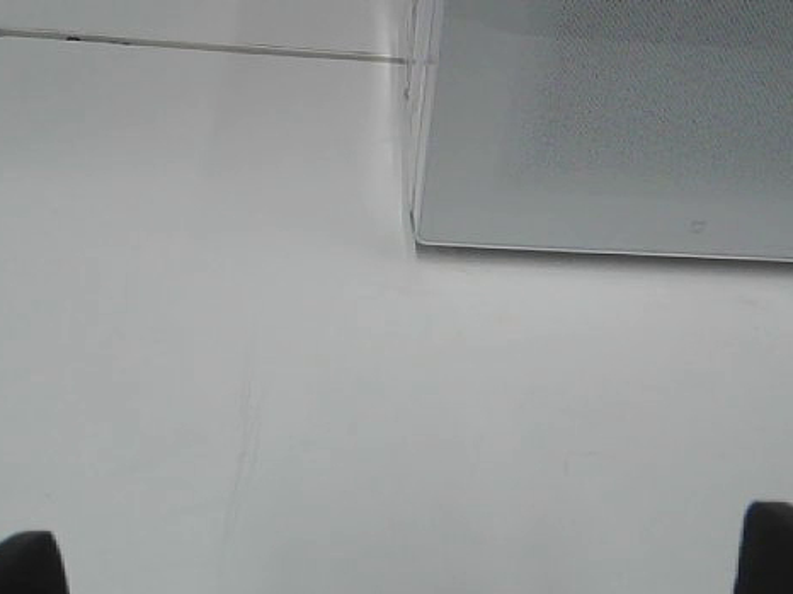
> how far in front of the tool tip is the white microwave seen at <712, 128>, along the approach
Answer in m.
0.382
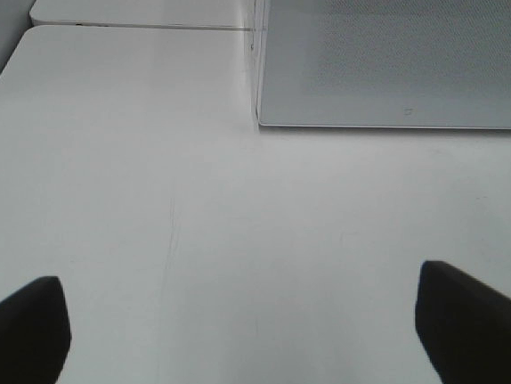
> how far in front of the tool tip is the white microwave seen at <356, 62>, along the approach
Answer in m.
0.408
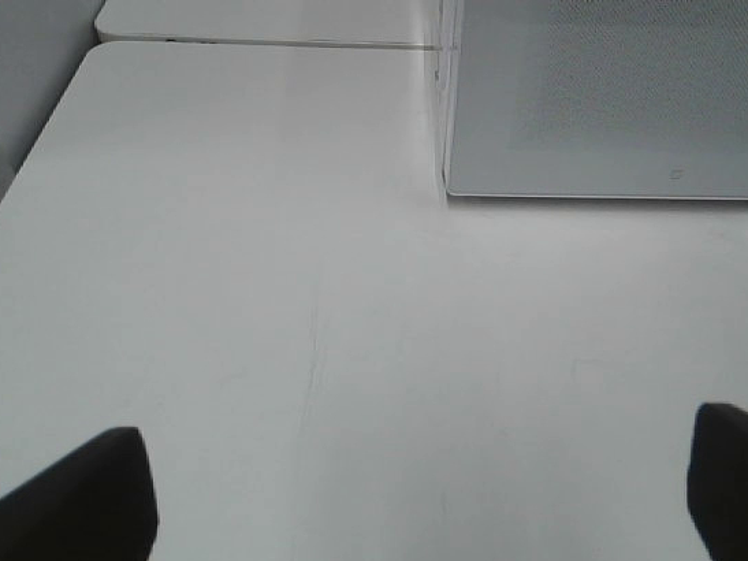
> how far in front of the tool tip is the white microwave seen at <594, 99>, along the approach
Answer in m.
0.408
